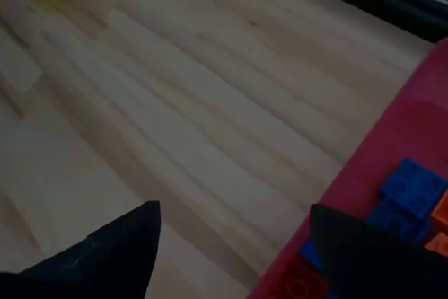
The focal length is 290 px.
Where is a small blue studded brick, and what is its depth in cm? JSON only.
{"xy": [415, 187], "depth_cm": 20.9}
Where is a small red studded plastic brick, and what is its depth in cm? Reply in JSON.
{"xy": [299, 291], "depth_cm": 21.5}
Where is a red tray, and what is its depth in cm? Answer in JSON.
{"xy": [434, 128], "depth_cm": 23.2}
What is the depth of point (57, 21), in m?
0.382
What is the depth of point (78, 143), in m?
0.324
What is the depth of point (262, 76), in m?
0.284
